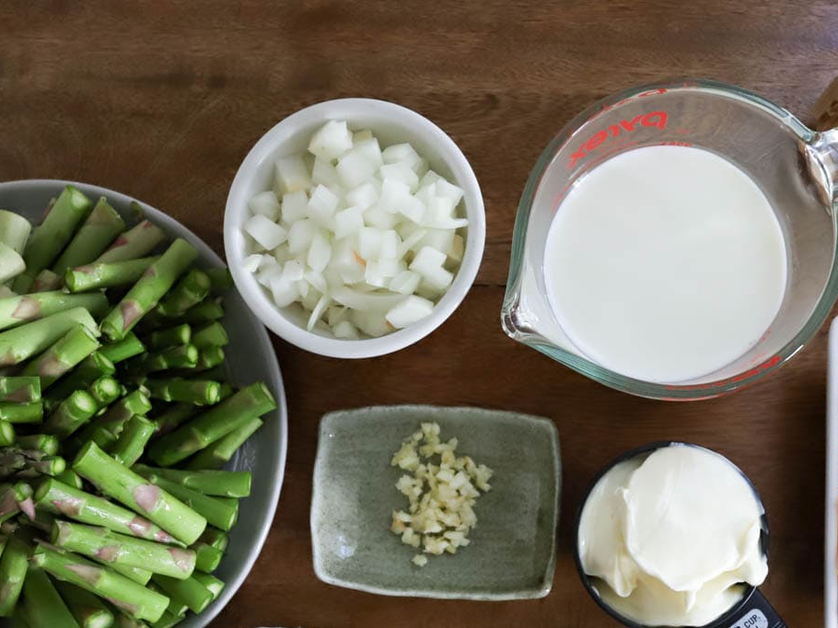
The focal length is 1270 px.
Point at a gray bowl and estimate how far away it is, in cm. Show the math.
Pixel: (374, 500)
Opposite edges: (310, 500), (556, 508)
Apparent span = sqrt((556 - 310)**2 + (508 - 500)**2) = 246 px
Actual span ~ 10.8 cm
Depth = focal length * actual span / apparent span = 1270 * 10.8 / 246 = 55.8 cm
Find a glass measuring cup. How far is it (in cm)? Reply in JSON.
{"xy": [740, 140], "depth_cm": 51.4}
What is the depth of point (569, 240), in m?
0.498
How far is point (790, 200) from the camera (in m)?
0.511
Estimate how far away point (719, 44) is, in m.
0.565
